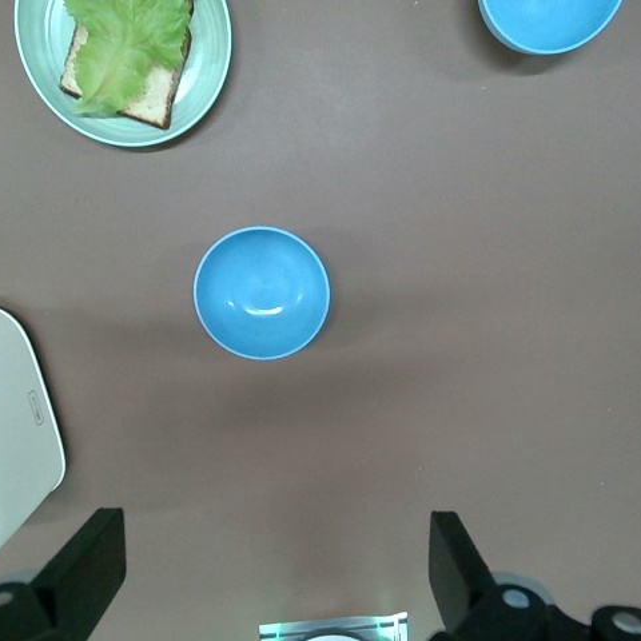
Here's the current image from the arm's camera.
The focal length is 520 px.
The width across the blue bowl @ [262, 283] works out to 0.134 meters.
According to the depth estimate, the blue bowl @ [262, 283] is 0.548 meters from the camera.
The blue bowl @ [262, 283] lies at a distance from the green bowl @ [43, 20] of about 0.320 meters.
